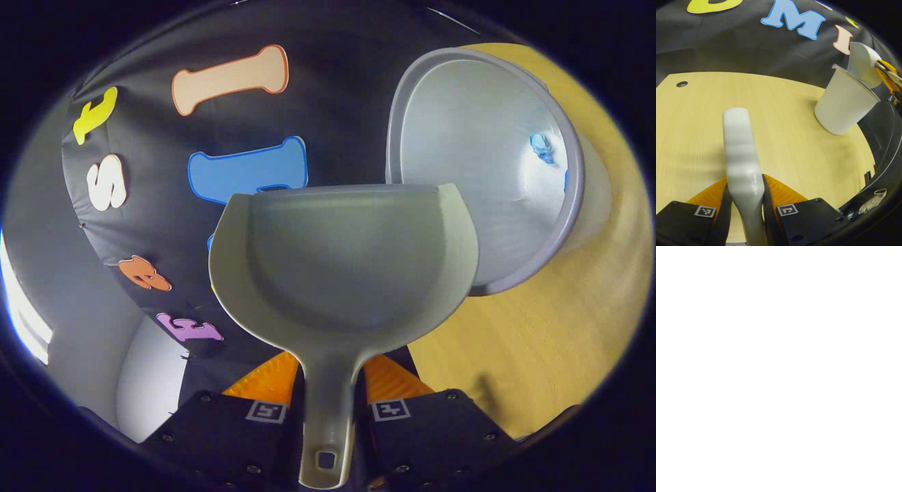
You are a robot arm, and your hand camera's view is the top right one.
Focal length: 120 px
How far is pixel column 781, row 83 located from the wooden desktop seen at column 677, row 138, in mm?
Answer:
566 mm
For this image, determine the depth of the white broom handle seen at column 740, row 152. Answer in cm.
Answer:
11.1 cm
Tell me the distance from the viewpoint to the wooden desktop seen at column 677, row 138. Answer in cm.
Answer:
20.2 cm
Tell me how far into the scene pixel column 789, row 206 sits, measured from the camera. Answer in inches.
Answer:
2.6 in
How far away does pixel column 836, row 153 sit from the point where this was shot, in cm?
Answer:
37.3 cm
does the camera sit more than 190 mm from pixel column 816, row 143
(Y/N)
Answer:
Y
